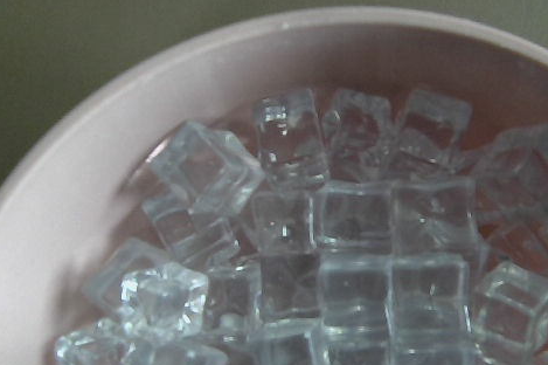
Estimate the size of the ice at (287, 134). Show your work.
Physical size ≈ 2.9 cm
Opposite edges: (280, 96), (299, 189)
Size in pixels = √((299 − 280)² + (189 − 96)²) = 95 px
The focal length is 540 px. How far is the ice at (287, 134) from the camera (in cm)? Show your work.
Depth = focal length × physical size / size in pixels = 540 × 2.9 / 95 = 16.5 cm
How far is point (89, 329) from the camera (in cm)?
17.0
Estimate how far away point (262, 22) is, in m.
0.12
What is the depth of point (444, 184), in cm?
16.5
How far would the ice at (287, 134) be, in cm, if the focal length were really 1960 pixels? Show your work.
Depth = focal length × physical size / size in pixels = 1960 × 2.9 / 95 = 59.8 cm
